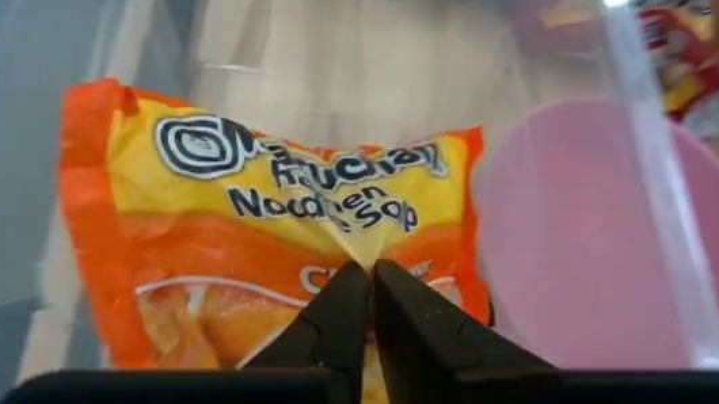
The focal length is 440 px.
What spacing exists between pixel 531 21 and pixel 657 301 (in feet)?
0.689

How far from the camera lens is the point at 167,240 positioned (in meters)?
0.101

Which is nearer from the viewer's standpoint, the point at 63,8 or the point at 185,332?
the point at 185,332

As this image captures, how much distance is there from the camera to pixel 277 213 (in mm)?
103

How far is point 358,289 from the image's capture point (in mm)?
87

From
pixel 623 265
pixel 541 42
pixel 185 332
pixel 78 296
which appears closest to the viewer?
pixel 185 332

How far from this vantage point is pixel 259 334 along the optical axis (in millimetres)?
98

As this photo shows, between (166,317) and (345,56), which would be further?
(345,56)

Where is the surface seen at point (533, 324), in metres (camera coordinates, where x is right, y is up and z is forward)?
(0.073, -0.051, 0.188)

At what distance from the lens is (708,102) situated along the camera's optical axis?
298mm

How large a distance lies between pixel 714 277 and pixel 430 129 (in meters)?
0.170

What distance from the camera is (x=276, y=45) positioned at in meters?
0.287

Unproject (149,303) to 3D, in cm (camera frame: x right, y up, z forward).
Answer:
(-4.9, -2.4, 10.0)

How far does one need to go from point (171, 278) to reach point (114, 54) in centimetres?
20.6

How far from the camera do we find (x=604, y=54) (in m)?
0.309

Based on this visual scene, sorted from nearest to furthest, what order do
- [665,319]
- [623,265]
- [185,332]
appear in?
[185,332]
[665,319]
[623,265]

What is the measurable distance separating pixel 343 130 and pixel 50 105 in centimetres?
17.2

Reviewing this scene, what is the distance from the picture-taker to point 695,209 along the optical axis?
9.61 inches

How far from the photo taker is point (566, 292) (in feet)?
0.849

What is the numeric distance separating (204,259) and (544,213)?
0.231 metres

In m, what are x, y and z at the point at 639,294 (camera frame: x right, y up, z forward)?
(0.158, -0.053, 0.256)

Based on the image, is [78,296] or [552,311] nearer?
[78,296]

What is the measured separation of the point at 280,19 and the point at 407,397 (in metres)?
0.276
